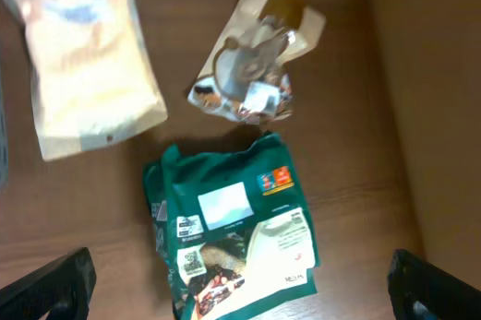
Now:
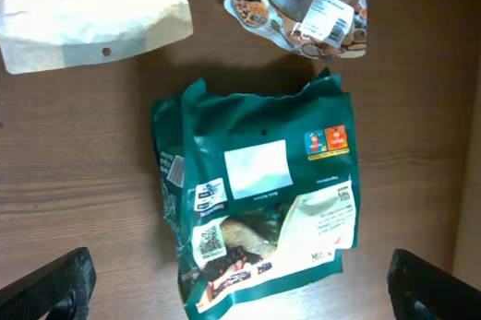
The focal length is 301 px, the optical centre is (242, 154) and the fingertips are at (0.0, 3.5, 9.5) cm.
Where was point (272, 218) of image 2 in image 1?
[240, 241]
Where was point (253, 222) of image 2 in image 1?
[225, 246]
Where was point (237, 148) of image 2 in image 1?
[207, 192]
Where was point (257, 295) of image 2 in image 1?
[242, 318]
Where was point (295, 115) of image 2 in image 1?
[248, 164]
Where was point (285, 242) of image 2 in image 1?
[254, 261]
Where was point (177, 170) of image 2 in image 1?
[162, 210]
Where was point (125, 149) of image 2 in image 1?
[124, 206]
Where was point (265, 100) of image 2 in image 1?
[225, 157]
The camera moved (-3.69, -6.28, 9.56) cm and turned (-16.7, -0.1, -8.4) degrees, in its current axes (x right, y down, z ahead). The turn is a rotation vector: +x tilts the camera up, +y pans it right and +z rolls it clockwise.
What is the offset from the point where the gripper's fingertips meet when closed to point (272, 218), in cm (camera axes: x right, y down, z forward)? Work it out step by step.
In image 1: (240, 241)
Lens distortion: small
Corrected for the turn = (240, 241) rotated by (16.7, 0.1, 8.4) degrees = (235, 150)
Disparity in y = 150 - 218 = -68 px
Pixels from centre = 150 - 154 = -4 px
Depth = (focal length * move down - pixels from centre * move ahead) / disparity = (301 * (-6.28) - (-4) * 9.56) / (-68) = (-1890.28 - (-38.24)) / (-68) = -1852.04 / (-68) = 27.2 cm
Right of the camera = (x - centre x) * depth / focal length = (272 - 242) * 27.2 / 301 = 2.7 cm
Down from the camera = (y - centre y) * depth / focal length = (218 - 154) * 27.2 / 301 = 5.8 cm
From the fingertips = (right, down, depth) - fingertips = (2.7, 5.8, 27.2) - (0.0, 3.5, 9.5) = (2.7, 2.3, 17.7) cm
Is that point where the fingertips would close? no
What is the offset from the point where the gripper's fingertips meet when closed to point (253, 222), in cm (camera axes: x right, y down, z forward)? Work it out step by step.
In image 1: (225, 246)
Lens distortion: small
Corrected for the turn = (225, 246) rotated by (16.7, 0.1, 8.4) degrees = (220, 153)
Disparity in y = 153 - 222 = -69 px
Pixels from centre = 153 - 154 = -1 px
Depth = (focal length * move down - pixels from centre * move ahead) / disparity = (301 * (-6.28) - (-1) * 9.56) / (-69) = (-1890.28 - (-9.56)) / (-69) = -1880.72 / (-69) = 27.3 cm
Right of the camera = (x - centre x) * depth / focal length = (253 - 242) * 27.3 / 301 = 1.0 cm
Down from the camera = (y - centre y) * depth / focal length = (222 - 154) * 27.3 / 301 = 6.2 cm
From the fingertips = (right, down, depth) - fingertips = (1.0, 6.2, 27.3) - (0.0, 3.5, 9.5) = (1.0, 2.7, 17.8) cm
Is that point where the fingertips would close? no
